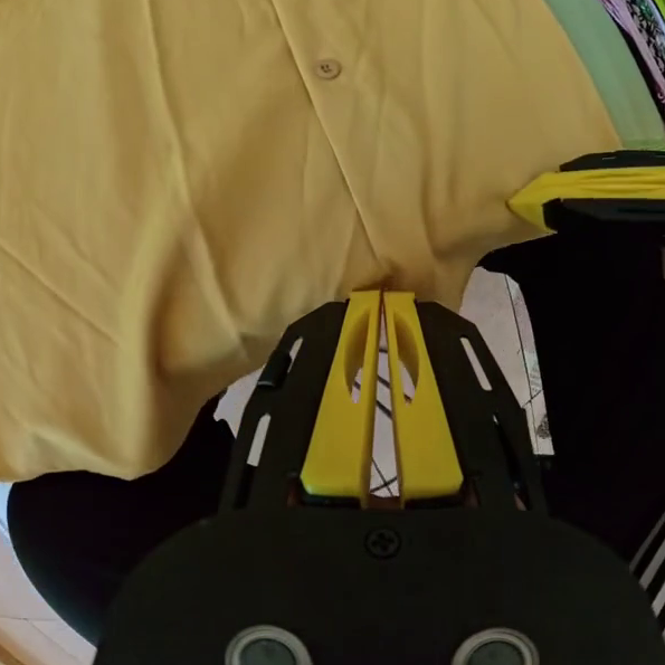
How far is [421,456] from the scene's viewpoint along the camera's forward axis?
68 mm

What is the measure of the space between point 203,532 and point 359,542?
1.21 inches

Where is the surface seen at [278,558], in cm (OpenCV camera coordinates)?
(-1.1, 4.1, 4.9)

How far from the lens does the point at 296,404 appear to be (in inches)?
3.28

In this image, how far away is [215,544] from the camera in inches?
2.04

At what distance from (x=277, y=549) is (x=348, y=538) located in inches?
0.52

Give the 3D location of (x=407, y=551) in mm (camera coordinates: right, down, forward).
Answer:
(12, 39, 47)

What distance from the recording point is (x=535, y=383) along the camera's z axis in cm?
109.8

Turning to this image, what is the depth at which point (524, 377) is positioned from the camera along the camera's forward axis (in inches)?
42.75

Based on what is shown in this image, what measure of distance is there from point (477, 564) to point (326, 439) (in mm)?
44

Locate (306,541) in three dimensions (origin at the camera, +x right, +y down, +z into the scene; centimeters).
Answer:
(-0.6, 3.8, 5.1)

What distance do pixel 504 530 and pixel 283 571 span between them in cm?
4.1

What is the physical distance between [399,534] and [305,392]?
0.045m

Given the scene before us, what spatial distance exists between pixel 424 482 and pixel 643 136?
668mm

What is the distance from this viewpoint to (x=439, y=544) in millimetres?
47

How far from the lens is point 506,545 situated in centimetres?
4.4

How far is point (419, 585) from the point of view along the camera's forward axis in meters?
0.042

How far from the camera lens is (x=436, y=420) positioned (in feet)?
0.243
